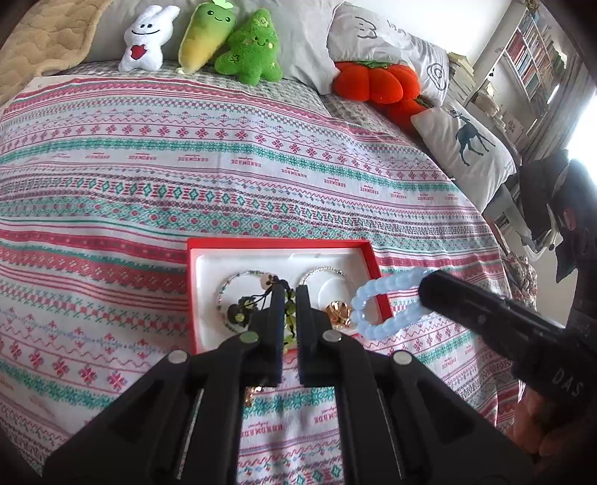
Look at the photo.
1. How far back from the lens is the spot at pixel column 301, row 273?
Close to 8.3 in.
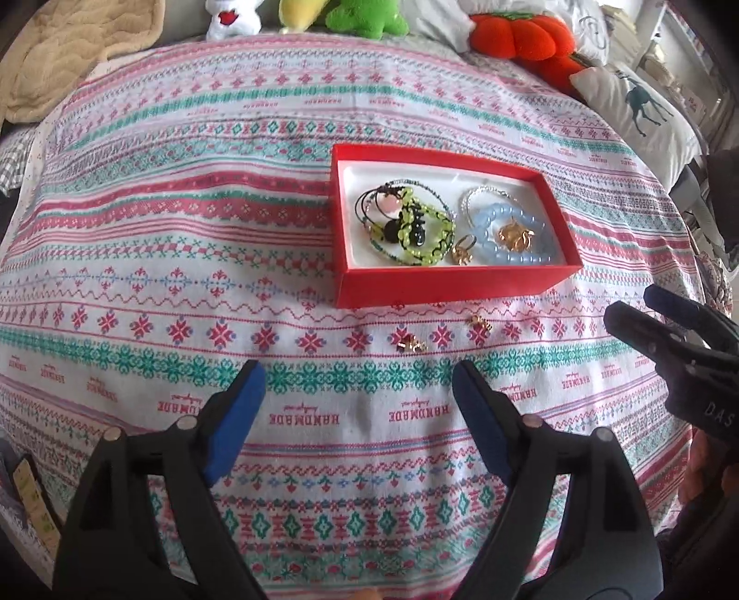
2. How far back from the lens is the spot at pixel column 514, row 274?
Close to 6.3 in.
